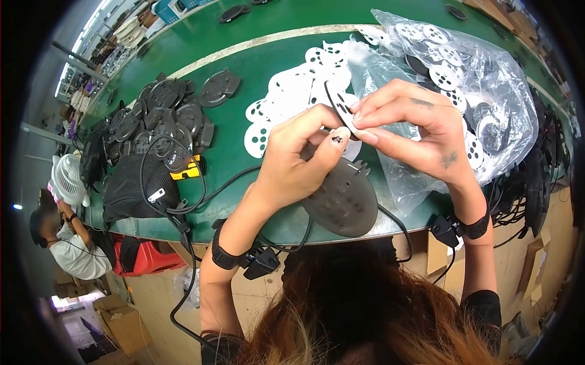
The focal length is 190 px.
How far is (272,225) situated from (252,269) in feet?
0.249

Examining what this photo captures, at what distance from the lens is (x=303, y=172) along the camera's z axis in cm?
14.7

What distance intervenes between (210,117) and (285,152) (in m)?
0.253

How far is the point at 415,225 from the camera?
0.245 metres

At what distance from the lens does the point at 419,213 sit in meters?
0.245

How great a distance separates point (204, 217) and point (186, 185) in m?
0.077

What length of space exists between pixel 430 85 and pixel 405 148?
0.257 metres

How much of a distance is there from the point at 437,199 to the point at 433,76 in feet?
0.742

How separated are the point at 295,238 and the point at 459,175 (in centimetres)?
22.6

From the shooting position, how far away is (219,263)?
0.730ft

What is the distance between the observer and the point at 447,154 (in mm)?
112

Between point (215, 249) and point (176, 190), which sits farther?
point (176, 190)

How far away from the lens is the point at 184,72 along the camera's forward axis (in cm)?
34.7

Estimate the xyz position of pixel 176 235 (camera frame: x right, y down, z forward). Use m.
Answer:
(-0.247, 0.102, 0.300)

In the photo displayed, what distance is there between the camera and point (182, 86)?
0.313 meters

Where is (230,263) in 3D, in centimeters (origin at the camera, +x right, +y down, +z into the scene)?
(-9.5, 10.7, 22.4)

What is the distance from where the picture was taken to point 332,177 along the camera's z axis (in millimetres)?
166

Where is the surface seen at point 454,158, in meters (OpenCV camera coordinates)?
(0.124, -0.021, 0.113)

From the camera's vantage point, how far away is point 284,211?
27.9 cm
